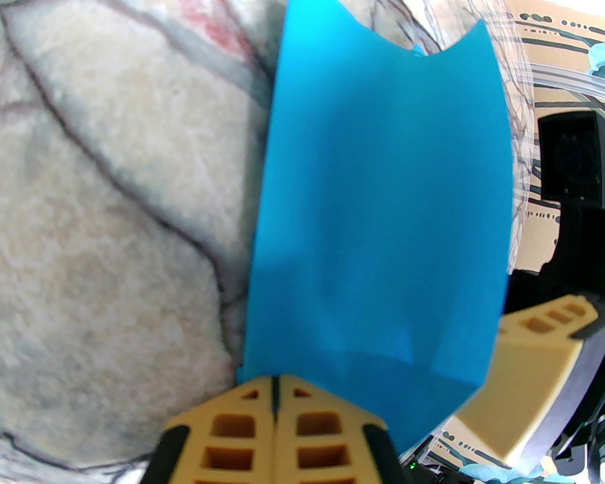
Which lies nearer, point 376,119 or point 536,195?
point 376,119

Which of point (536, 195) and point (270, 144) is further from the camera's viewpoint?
point (536, 195)

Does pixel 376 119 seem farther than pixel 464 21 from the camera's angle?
No

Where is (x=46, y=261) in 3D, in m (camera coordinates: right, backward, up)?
(-0.042, -0.047, -0.005)

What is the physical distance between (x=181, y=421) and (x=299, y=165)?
0.220 ft

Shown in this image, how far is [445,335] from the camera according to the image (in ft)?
0.206

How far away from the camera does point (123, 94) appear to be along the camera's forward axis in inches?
1.91

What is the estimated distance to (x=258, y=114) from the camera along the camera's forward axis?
0.067m

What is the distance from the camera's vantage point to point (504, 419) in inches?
1.86

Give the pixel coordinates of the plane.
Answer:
(378,213)

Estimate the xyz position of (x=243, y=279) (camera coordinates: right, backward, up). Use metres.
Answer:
(-0.007, -0.077, -0.011)

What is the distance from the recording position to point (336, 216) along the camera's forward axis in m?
0.080

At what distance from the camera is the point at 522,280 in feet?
0.345

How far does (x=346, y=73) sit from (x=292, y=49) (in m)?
0.017

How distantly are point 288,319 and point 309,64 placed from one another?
0.215 ft

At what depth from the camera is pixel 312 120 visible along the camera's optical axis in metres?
0.072

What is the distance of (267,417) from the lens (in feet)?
0.213

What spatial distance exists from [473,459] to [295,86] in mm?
940
